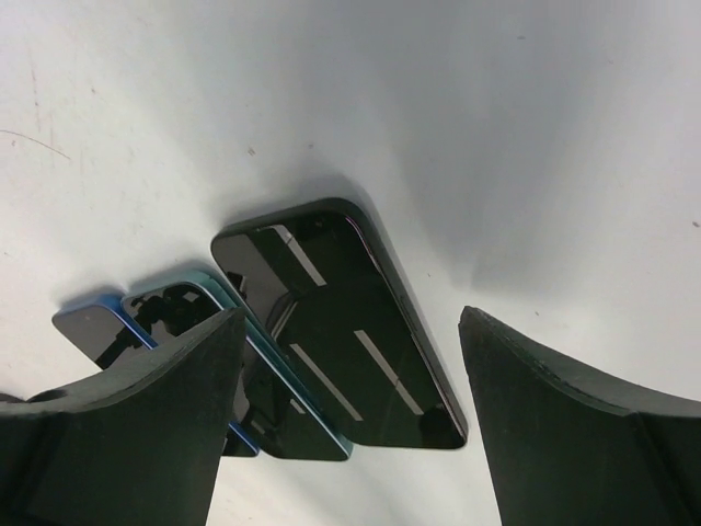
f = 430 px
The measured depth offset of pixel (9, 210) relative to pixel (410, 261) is 0.053 metres.
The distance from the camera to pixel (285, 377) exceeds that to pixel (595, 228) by 0.087 metres.
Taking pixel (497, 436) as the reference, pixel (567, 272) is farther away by 0.031 metres.
